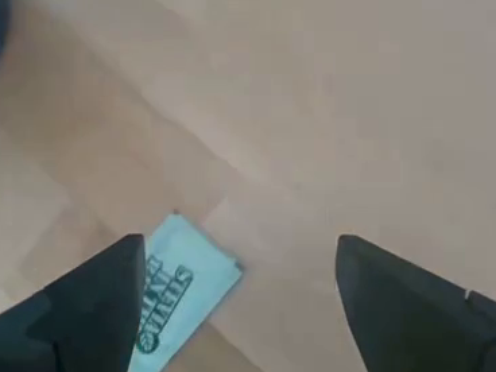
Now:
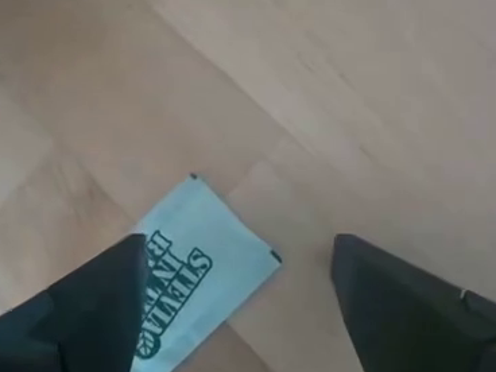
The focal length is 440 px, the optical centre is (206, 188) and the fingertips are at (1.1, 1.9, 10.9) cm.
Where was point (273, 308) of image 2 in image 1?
[240, 306]
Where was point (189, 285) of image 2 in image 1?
[177, 294]
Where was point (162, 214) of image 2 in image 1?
[154, 242]
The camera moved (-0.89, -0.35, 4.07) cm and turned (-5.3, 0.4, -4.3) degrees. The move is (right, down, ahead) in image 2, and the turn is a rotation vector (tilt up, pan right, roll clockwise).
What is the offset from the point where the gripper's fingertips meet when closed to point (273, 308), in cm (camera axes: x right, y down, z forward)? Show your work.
Same point in image 1: (240, 306)
Lens distortion: small
Corrected for the turn = (240, 306) rotated by (5.3, -0.4, 4.3) degrees = (229, 265)
Shift in x = 229 - 273 = -44 px
Pixels from centre = 229 - 206 = 23 px
Depth = (focal length · move right - pixels from centre · move ahead) / shift = (440 · (-0.89) - 23 · 4.07) / (-44) = (-391.6 - 93.61) / (-44) = -485.21 / (-44) = 11.0 cm
Right of the camera = (x - centre x) · depth / focal length = (273 - 206) · 11.0 / 440 = 1.7 cm
Down from the camera = (y - centre y) · depth / focal length = (308 - 188) · 11.0 / 440 = 3.0 cm
From the fingertips = (right, down, depth) - fingertips = (1.7, 3.0, 11.0) - (1.1, 1.9, 10.9) = (0.6, 1.1, 0.1) cm
Between the fingers? maybe
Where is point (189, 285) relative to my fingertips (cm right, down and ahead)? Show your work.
Same point in image 1: (177, 294)
Lens distortion: small
Corrected for the turn = (177, 294) rotated by (5.3, -0.4, 4.3) degrees = (168, 249)
Shift in y = 249 - 285 = -36 px
Pixels from centre = 249 - 188 = 61 px
Depth = (focal length · move down - pixels from centre · move ahead) / shift = (440 · (-0.35) - 61 · 4.07) / (-36) = (-154 - 248.27) / (-36) = -402.27 / (-36) = 11.2 cm
Right of the camera = (x - centre x) · depth / focal length = (189 - 206) · 11.2 / 440 = -0.4 cm
Down from the camera = (y - centre y) · depth / focal length = (285 - 188) · 11.2 / 440 = 2.5 cm
From the fingertips = (right, down, depth) - fingertips = (-0.4, 2.5, 11.2) - (1.1, 1.9, 10.9) = (-1.5, 0.6, 0.3) cm
Between the fingers? yes
